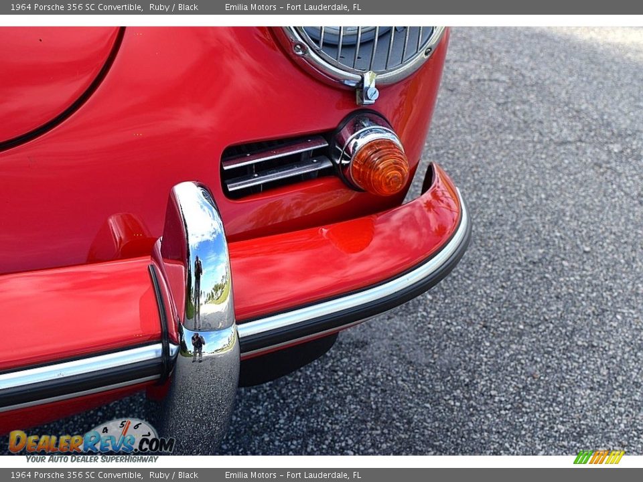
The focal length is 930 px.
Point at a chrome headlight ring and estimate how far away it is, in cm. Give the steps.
Location: (360, 53)
Edge pixels: (287, 51), (431, 53)
Size in the image = √((431 − 287)² + (53 − 51)²) = 144 px
True size ≈ 15.5 cm
Depth = focal length × true size / size in the image = 930 × 15.5 / 144 = 100.1 cm
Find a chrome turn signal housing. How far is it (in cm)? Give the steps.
Location: (372, 156)
Edge pixels: (349, 120), (395, 193)
Size in the image = √((395 − 349)² + (193 − 120)²) = 86 px
True size ≈ 9.6 cm
Depth = focal length × true size / size in the image = 930 × 9.6 / 86 = 103.8 cm
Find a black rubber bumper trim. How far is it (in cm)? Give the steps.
Location: (356, 311)
Edge pixels: (242, 353), (467, 247)
Size in the image = √((467 − 242)² + (353 − 247)²) = 249 px
True size ≈ 27.0 cm
Depth = focal length × true size / size in the image = 930 × 27.0 / 249 = 100.8 cm
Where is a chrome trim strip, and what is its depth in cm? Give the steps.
Location: (364, 294)
Edge pixels: (241, 338), (466, 231)
Size in the image = √((466 − 241)² + (338 − 231)²) = 249 px
True size ≈ 27.0 cm
Depth = focal length × true size / size in the image = 930 × 27.0 / 249 = 100.8 cm
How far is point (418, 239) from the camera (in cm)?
105.5
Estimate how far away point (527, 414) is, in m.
1.30
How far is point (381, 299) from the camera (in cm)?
102.2
